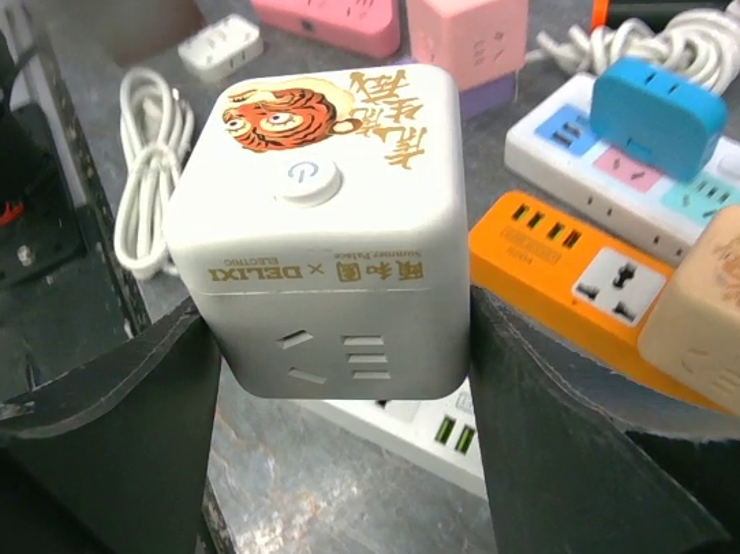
**To approach the orange strip from the side away from the white cube plug, do I come in from the right or left, in the camera view?
a) right b) left**
a)

**For an arm entering from the left edge of the camera's view, which of the orange strip or the white cube plug is first in line?
a) the orange strip b) the white cube plug**
b)

**If you ran a tape measure from the lens to each object, which of the white cube plug or the orange strip would give the larger reading?
a) the orange strip b) the white cube plug**
a)

